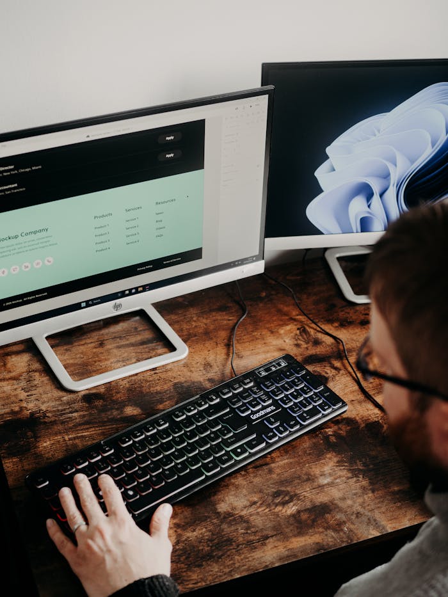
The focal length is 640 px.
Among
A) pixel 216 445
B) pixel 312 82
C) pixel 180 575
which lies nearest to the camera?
pixel 180 575

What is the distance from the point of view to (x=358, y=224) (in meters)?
1.46

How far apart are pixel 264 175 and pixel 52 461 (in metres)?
0.68

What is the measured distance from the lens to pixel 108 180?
3.70 feet

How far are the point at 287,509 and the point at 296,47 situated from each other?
3.28ft

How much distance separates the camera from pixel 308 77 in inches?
49.4

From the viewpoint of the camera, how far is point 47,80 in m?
1.27

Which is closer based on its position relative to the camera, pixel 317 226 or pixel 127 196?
pixel 127 196

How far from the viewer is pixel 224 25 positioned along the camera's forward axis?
4.45 ft

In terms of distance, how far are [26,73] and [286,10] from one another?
572 millimetres

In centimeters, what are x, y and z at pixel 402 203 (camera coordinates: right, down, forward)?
(40, -21, 143)

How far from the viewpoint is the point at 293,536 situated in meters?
0.95

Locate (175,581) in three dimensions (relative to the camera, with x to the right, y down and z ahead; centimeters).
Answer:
(-7, 39, 89)

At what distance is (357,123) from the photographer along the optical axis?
4.38 feet

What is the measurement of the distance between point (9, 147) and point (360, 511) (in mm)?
795

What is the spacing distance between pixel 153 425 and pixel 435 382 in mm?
541

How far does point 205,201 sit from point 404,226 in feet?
1.99

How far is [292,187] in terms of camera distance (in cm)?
137

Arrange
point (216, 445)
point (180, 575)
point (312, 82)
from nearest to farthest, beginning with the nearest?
point (180, 575), point (216, 445), point (312, 82)

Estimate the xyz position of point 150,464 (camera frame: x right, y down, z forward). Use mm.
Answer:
(-117, 266, 1021)

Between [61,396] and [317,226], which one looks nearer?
[61,396]

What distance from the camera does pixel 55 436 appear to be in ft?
3.62

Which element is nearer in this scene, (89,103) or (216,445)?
(216,445)
